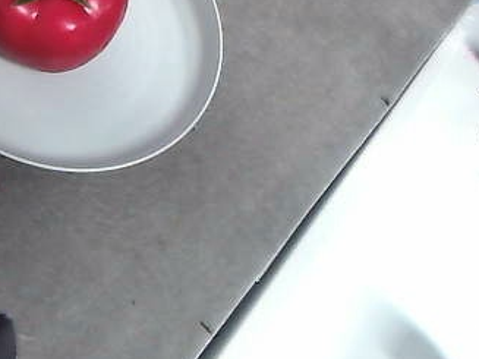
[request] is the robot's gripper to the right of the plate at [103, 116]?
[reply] yes
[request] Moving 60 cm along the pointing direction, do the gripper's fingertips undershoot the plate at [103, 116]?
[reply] no
